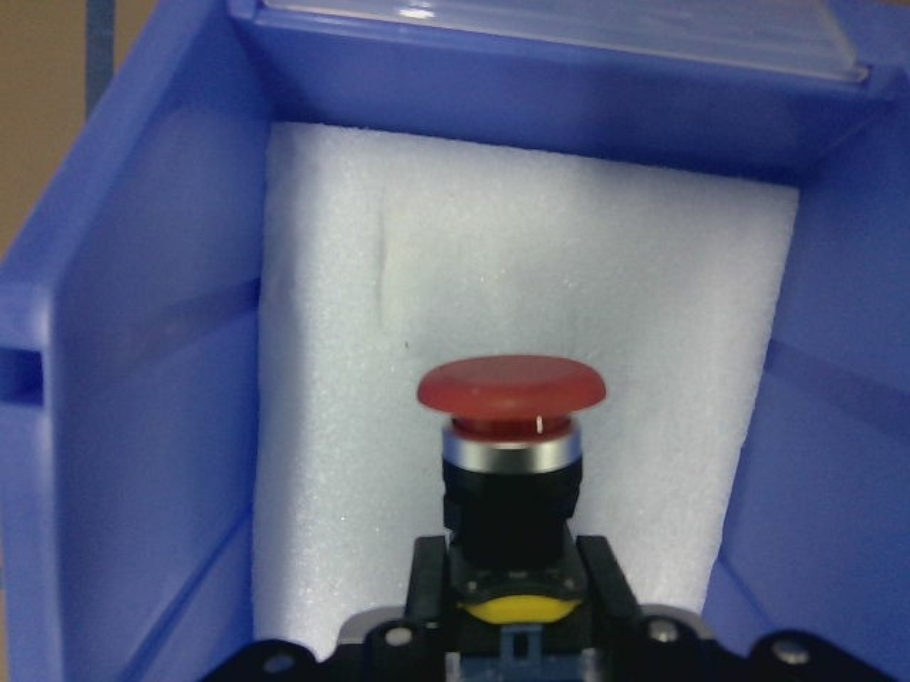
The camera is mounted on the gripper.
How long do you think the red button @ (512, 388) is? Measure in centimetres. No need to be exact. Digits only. 4
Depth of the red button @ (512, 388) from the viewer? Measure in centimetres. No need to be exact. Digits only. 14
